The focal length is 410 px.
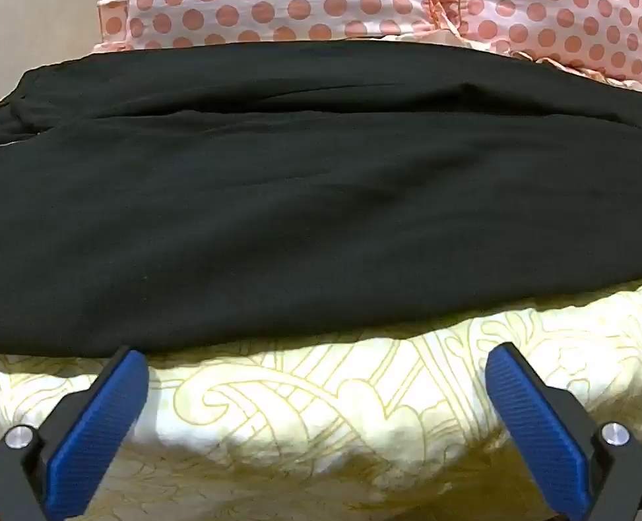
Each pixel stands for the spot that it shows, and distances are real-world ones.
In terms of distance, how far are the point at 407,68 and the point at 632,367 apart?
0.906 ft

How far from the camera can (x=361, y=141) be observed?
0.222m

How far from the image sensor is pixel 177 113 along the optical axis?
0.247m

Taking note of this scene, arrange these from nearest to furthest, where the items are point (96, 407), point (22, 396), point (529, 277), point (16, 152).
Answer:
1. point (96, 407)
2. point (22, 396)
3. point (529, 277)
4. point (16, 152)

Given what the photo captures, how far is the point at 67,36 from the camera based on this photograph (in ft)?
1.708

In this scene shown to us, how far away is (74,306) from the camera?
0.116 m

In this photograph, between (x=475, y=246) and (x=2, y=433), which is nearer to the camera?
(x=2, y=433)

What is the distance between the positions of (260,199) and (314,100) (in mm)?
130

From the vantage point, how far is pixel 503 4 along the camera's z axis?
42.9 centimetres

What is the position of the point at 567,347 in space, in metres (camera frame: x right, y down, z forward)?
(0.083, 0.030, 0.117)

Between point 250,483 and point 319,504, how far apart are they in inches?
0.98

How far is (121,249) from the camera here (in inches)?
5.60

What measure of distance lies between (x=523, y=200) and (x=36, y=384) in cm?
21.5

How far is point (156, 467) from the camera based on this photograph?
10.2cm

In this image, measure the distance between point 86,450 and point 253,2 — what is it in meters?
0.495

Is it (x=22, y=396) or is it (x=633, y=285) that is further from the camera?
(x=633, y=285)

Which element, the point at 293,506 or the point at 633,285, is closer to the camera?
the point at 293,506

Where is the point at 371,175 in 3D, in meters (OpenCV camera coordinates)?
(0.023, -0.039, 0.183)

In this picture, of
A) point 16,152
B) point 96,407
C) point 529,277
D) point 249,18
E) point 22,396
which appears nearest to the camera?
point 96,407

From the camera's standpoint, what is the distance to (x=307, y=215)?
0.159 metres

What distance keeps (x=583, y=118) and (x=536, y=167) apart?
0.430ft

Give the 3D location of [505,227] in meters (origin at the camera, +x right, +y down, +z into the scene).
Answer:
(0.078, -0.013, 0.159)

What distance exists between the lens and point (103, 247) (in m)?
0.143
